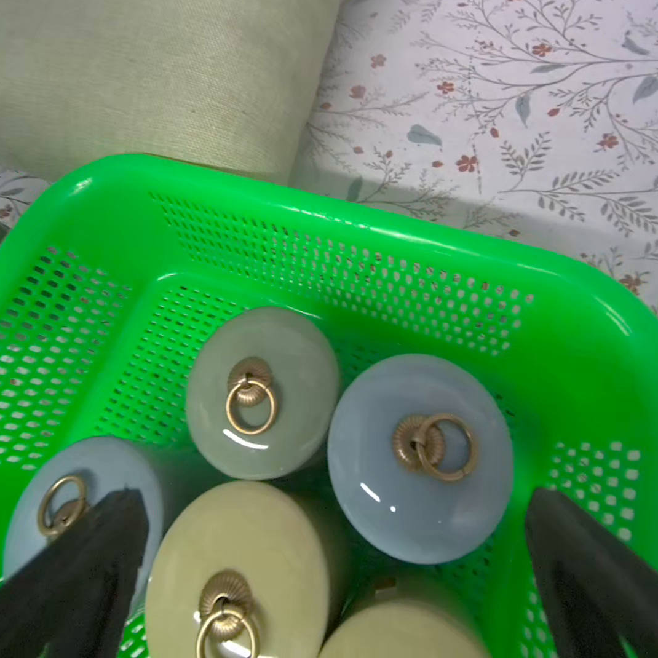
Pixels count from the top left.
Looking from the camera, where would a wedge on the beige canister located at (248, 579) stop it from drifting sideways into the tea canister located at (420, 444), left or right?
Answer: right
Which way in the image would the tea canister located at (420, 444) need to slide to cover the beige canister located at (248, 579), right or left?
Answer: left
